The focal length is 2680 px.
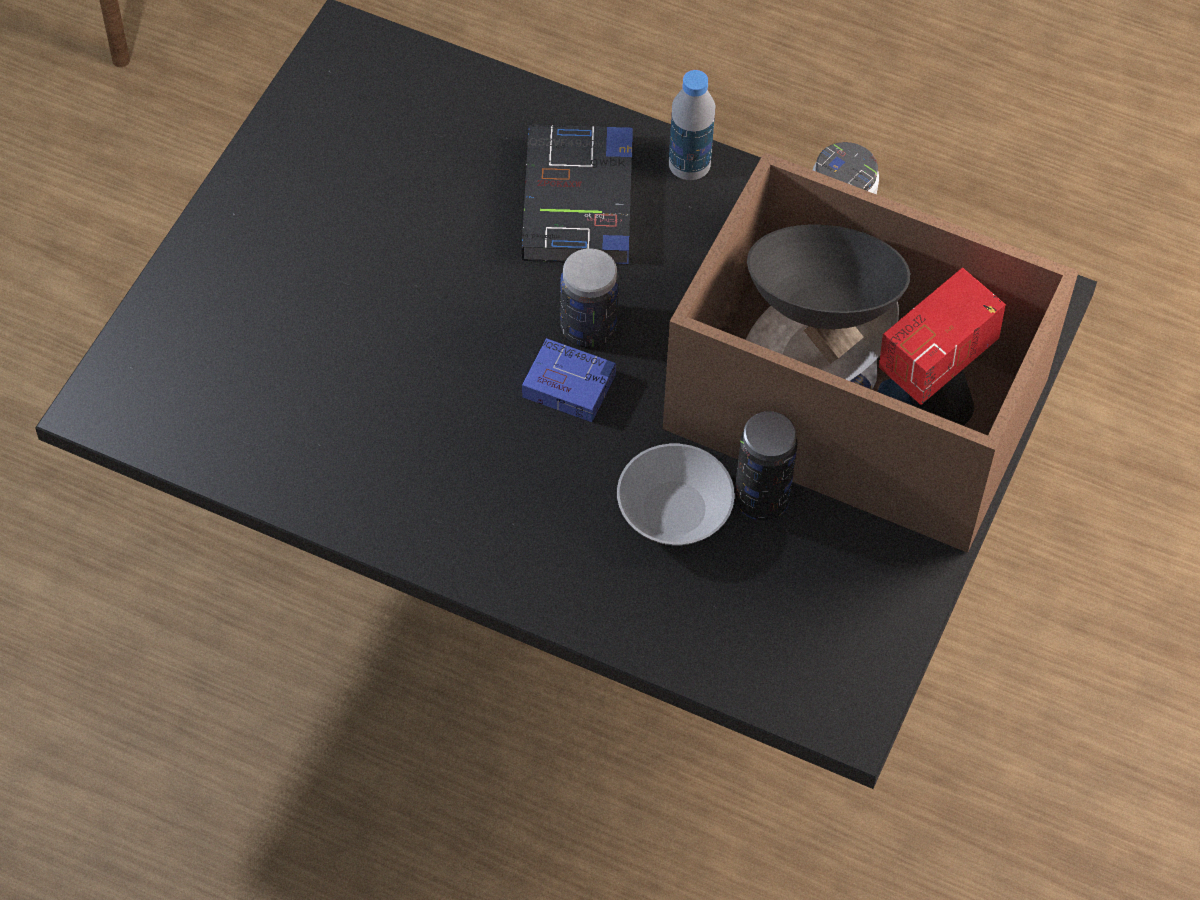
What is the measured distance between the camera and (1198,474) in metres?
3.89

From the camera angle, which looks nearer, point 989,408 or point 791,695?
point 791,695

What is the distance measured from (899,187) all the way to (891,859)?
3.694 ft

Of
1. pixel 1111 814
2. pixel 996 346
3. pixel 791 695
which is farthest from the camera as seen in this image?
pixel 1111 814

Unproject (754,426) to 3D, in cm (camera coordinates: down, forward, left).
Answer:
(-2.6, 294.3, -17.0)

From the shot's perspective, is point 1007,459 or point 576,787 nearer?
point 1007,459

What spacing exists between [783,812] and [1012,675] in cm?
38.7

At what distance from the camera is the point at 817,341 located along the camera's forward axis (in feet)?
9.86

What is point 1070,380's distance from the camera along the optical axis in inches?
156.30

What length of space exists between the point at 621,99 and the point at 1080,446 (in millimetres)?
926

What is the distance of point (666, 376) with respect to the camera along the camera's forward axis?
3014 mm

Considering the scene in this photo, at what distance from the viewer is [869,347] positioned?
301.2cm

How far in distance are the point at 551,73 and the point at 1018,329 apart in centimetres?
139.1

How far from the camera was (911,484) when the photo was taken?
296.7cm

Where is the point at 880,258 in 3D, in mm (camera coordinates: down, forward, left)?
(-216, 3021, -317)

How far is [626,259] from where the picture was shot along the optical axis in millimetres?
3227

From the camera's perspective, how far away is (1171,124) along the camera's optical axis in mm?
4230
